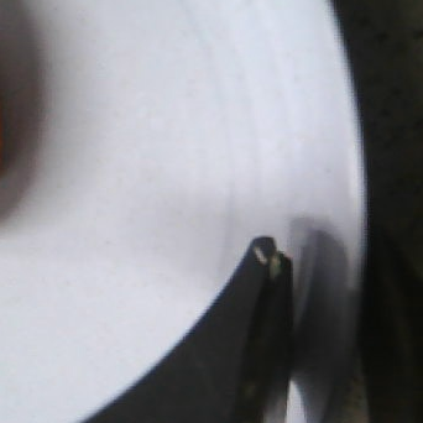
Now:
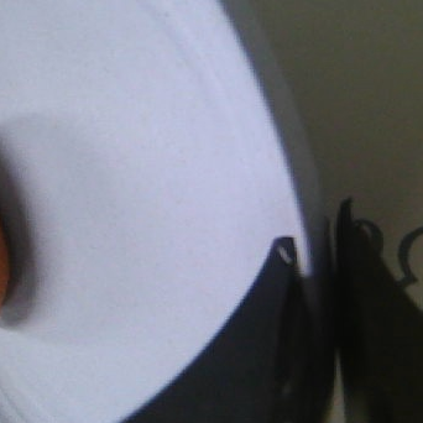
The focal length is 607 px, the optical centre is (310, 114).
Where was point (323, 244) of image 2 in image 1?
on the gripper
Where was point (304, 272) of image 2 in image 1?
on the gripper
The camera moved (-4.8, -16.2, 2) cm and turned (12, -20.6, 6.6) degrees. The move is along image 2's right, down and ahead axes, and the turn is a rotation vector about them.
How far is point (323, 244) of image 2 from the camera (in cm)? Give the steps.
Match in image 1: it moves with the camera, so can't triangulate
Depth ≈ 9.8 cm
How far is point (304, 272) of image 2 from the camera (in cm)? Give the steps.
Match in image 1: it moves with the camera, so can't triangulate
Depth ≈ 9.5 cm
